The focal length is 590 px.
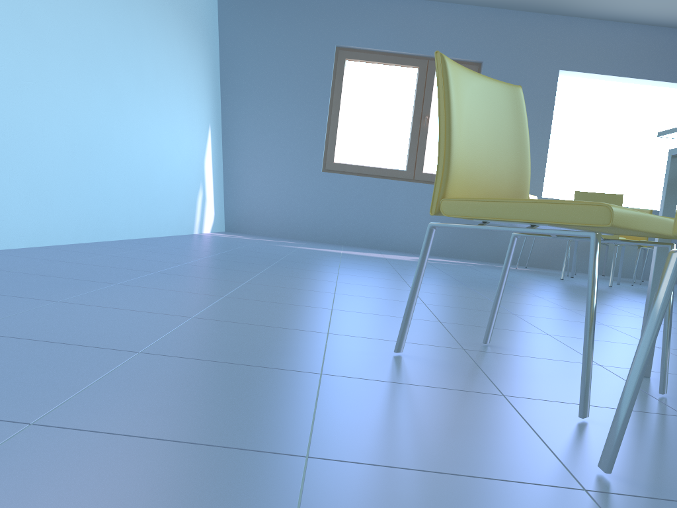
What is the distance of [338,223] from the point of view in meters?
5.95

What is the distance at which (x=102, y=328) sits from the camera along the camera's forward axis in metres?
1.29

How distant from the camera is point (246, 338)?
135 centimetres

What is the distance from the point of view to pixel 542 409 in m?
1.07

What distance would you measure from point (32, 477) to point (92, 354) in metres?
0.49

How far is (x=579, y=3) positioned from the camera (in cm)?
544

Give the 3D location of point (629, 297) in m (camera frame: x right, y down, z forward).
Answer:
(1.81, 0.27, 3.64)

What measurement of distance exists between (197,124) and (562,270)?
321cm

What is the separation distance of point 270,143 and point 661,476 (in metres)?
5.41

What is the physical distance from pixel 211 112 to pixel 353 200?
1.62m

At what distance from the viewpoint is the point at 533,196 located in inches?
218

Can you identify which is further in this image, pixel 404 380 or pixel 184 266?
pixel 184 266

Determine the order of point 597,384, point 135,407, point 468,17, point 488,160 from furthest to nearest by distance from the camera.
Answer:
point 468,17, point 488,160, point 597,384, point 135,407

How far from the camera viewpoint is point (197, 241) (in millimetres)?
4157

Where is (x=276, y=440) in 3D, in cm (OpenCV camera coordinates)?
(-8, 25, 78)

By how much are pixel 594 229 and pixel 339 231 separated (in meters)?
4.85

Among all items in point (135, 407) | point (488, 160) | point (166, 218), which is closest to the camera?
point (135, 407)

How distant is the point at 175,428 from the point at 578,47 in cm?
609

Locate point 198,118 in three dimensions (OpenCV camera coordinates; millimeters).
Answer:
(-1192, -1158, 4997)

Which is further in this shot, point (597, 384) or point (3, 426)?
point (597, 384)

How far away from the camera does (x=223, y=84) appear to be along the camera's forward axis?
5879 mm

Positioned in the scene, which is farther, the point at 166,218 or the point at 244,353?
the point at 166,218

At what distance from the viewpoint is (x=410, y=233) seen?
19.5ft
